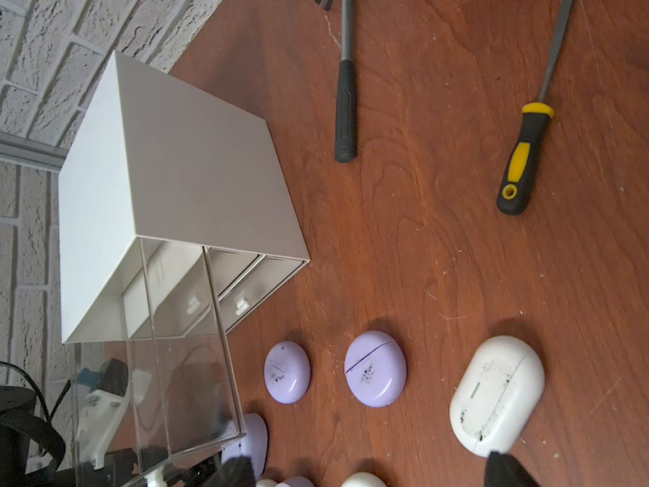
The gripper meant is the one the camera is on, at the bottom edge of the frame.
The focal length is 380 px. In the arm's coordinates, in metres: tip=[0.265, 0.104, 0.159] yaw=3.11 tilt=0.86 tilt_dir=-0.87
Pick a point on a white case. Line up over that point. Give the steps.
White case: at (495, 394)
Spot straight below the gripper: (528, 396)
Error right in the image ≈ -0.015 m
Error up in the image ≈ 0.001 m
Image right, in the arm's axes = (cos(yaw), sin(yaw)) = (cos(3.11), sin(3.11)) = (-1.000, 0.032)
Image up, in the arm's axes = (-sin(yaw), cos(yaw)) = (-0.032, -1.000)
Move = error right * image right + error up * image up = -0.015 * (-1.000, 0.032) + 0.001 * (-0.032, -1.000) = (0.015, -0.001) m
New position = tip + move = (0.265, 0.104) + (0.015, -0.001) = (0.280, 0.103) m
Distance to move = sqrt(0.015^2 + (-0.001)^2) = 0.015 m
Lined up before moving (within 0.02 m)? 0.015 < 0.02, so yes
